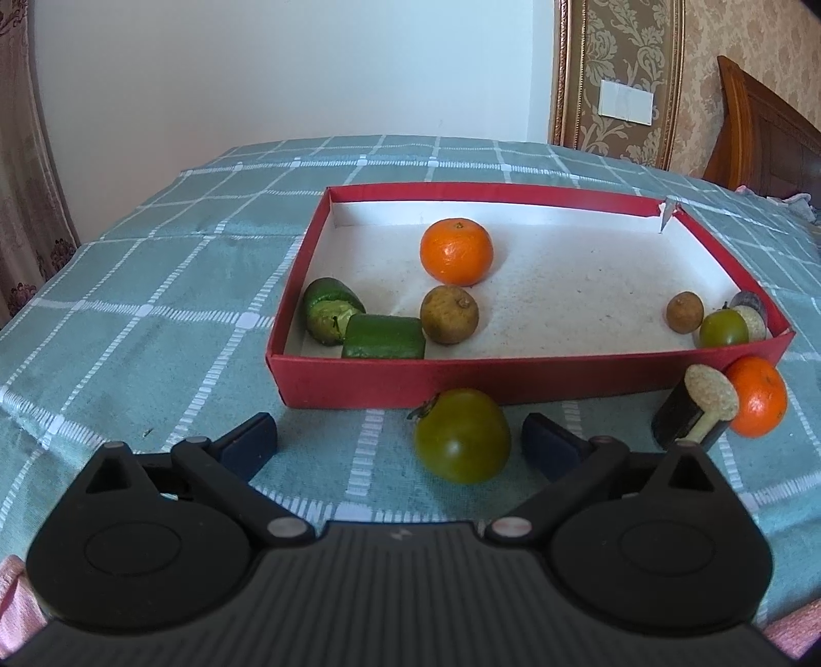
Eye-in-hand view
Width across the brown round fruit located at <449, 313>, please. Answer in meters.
0.028 m
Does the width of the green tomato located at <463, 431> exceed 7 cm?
no
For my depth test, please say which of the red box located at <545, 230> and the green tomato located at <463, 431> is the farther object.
the red box
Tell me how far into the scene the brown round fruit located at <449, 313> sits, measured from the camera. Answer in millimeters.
176 mm
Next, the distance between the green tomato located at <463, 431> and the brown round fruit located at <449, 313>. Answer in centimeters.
6.6 cm
